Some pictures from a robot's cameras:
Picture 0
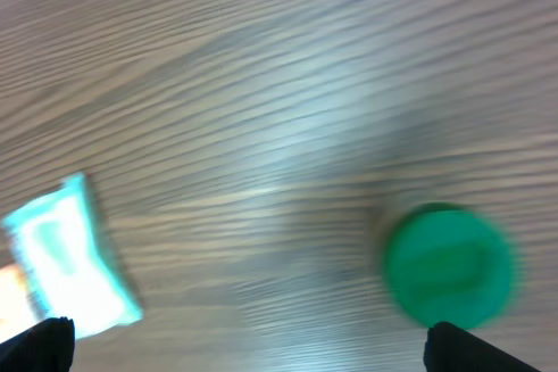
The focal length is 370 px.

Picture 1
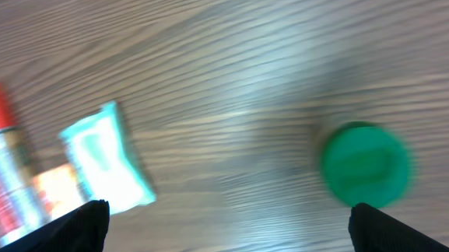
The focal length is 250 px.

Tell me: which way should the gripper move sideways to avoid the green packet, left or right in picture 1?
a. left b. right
b.

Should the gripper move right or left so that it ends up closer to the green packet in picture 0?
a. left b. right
a.

